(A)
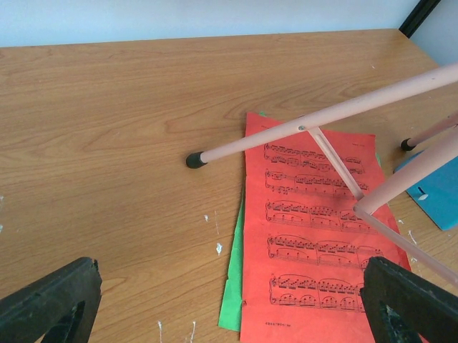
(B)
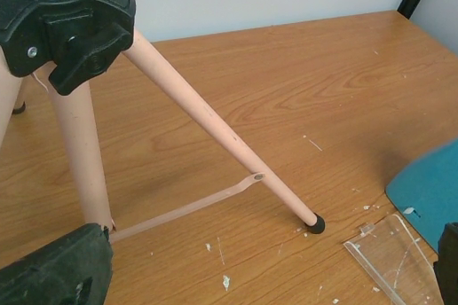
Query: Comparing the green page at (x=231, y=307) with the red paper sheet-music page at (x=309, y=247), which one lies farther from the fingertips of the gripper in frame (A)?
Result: The red paper sheet-music page.
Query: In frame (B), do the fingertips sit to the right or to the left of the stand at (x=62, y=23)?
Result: Right.
